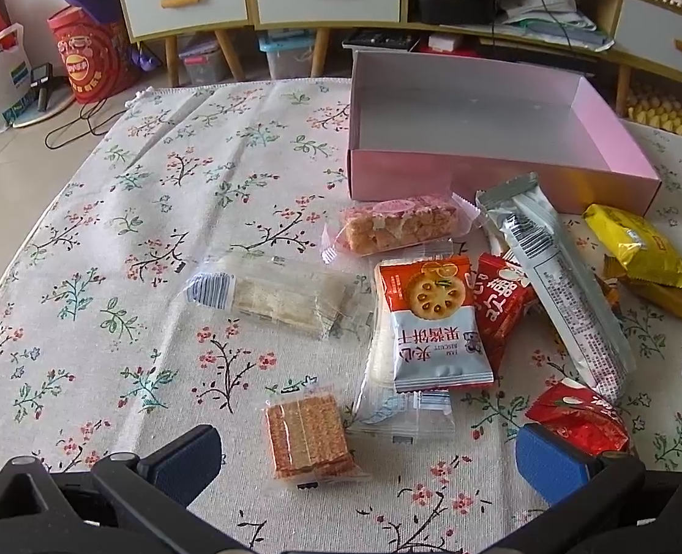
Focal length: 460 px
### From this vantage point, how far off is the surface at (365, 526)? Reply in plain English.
Relative to the camera, the surface at (365, 526) sits at a depth of 187 mm.

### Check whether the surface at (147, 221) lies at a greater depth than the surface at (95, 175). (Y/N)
N

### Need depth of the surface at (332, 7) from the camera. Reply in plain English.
From the lens, the surface at (332, 7) is about 994 mm away.

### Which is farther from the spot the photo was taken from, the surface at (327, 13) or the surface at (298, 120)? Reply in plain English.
Seen from the camera, of the surface at (327, 13) and the surface at (298, 120) the further one is the surface at (327, 13).

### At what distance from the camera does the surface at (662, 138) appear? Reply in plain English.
Looking through the camera, the surface at (662, 138) is about 420 mm away.

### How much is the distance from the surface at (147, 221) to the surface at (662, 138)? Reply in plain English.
As the crow flies, the surface at (147, 221) to the surface at (662, 138) is 543 mm.

